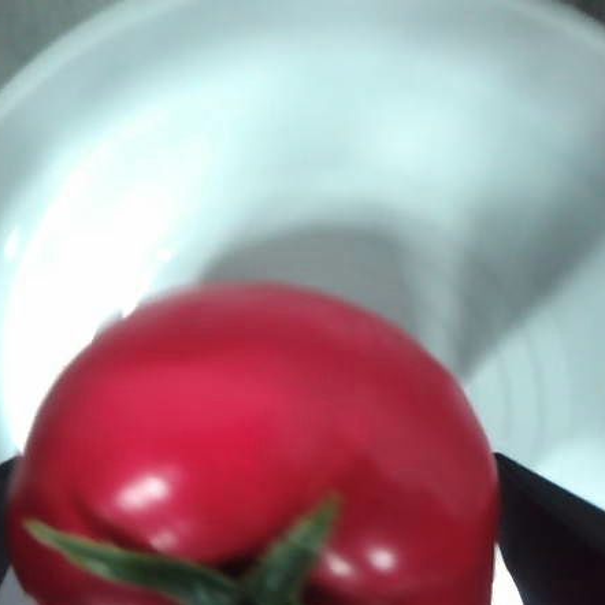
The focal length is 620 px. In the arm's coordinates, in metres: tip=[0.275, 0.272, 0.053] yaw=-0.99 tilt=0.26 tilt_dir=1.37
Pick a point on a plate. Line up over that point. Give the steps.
Plate: at (259, 136)
Going straight down, the gripper lands at: (261, 474)
Gap right in the picture ~ -0.004 m
Gap up in the picture ~ 0.067 m
Picture right, in the arm's axes = (cos(yaw), sin(yaw)) = (cos(-0.99), sin(-0.99)) = (0.549, -0.836)
Picture up, in the arm's axes = (-sin(yaw), cos(yaw)) = (0.836, 0.549)
Move = gap right * picture right + gap up * picture up = -0.004 * (0.549, -0.836) + 0.067 * (0.836, 0.549) = (0.054, 0.040) m
Goal = tip + move = (0.275, 0.272) + (0.054, 0.040) = (0.329, 0.312) m
Distance to move = sqrt(0.054**2 + 0.040**2) = 0.067 m
Already lined up (within 0.02 m)? 0.067 >= 0.02, so no
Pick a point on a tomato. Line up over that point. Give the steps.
Tomato: at (245, 409)
Going straight down, the gripper lands at: (261, 474)
Gap right in the picture ~ 0.005 m (as if seen from straight overhead; perspective puts the point's pixel left of the landing spot)
Gap up in the picture ~ 0.027 m
Picture right, in the arm's axes = (cos(yaw), sin(yaw)) = (cos(-0.99), sin(-0.99)) = (0.549, -0.836)
Picture up, in the arm's axes = (-sin(yaw), cos(yaw)) = (0.836, 0.549)
Move = gap right * picture right + gap up * picture up = 0.005 * (0.549, -0.836) + 0.027 * (0.836, 0.549) = (0.025, 0.011) m
Goal = tip + move = (0.275, 0.272) + (0.025, 0.011) = (0.300, 0.283) m
Distance to move = sqrt(0.025**2 + 0.011**2) = 0.027 m
Already lined up (within 0.02 m)? 0.027 >= 0.02, so no
